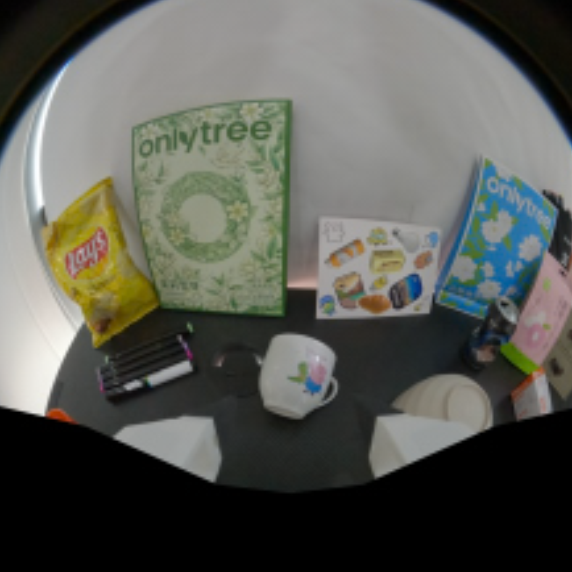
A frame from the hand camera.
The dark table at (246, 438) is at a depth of 20 cm.
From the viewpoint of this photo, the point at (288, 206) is 26 cm away.
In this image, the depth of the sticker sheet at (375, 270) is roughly 31 cm.
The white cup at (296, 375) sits 19 cm from the camera.
